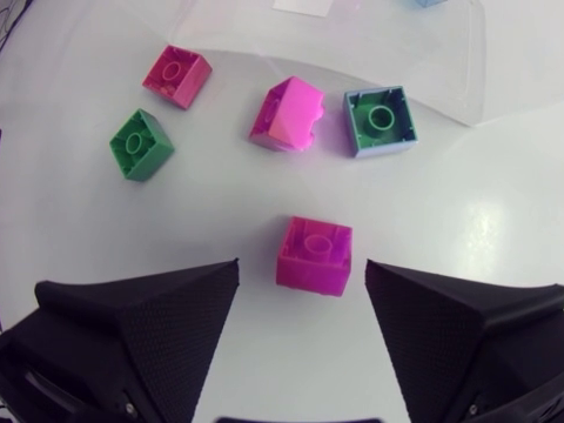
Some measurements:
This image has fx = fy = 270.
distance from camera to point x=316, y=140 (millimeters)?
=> 145 millimeters
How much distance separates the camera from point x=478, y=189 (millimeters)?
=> 129 millimeters
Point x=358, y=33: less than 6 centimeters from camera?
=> no
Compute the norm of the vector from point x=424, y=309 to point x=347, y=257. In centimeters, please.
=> 5.1 centimeters
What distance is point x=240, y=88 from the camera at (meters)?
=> 0.152 meters
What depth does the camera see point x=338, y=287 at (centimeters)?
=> 11.3 centimeters
